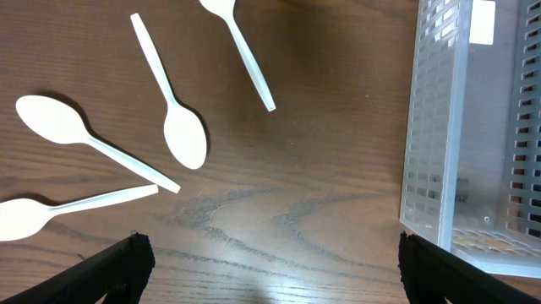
Along the approach vector, what's the offset from the TCP to the white plastic spoon at (25, 214), in meters?
roughly 0.143 m
How far in the gripper's pointing direction does the white handle at (127, 160) lie beyond the fingertips, in meters?
roughly 0.171 m
lateral offset of the white handle at (127, 160) from the gripper fingers, in meters?
left 0.147 m
